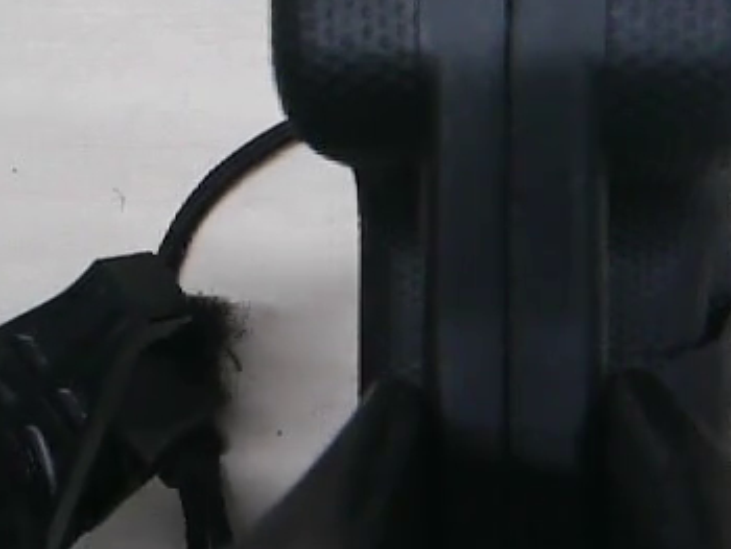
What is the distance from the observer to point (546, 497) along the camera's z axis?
107mm

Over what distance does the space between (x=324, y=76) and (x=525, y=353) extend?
36mm

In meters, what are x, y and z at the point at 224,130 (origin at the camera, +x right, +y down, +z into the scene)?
(-0.045, -0.047, 0.336)

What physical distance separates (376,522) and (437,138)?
0.132 feet

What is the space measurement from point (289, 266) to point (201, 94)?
0.062 metres

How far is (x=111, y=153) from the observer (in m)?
0.346

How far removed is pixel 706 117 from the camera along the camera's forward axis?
103mm

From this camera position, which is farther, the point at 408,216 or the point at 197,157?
the point at 197,157

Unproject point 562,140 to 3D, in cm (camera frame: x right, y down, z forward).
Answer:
(2.0, -1.4, 10.3)

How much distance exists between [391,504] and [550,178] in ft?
0.118

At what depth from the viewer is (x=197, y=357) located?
342mm

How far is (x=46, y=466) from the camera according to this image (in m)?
0.261

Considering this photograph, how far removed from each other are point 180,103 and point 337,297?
8.1 centimetres

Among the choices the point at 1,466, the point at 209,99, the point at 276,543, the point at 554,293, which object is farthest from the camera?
the point at 209,99

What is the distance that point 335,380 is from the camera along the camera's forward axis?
0.335m

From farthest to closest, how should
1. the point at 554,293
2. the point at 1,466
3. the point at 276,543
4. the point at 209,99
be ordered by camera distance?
the point at 209,99 → the point at 1,466 → the point at 554,293 → the point at 276,543

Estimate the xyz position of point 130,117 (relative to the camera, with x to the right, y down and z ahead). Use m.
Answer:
(-0.076, -0.051, 0.343)

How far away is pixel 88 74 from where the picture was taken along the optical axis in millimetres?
345

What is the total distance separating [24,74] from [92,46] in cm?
2.5

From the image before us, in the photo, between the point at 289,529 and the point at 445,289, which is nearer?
the point at 289,529

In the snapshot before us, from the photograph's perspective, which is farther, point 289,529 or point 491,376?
point 491,376

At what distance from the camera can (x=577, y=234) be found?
10.4cm

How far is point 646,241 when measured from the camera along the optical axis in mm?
123
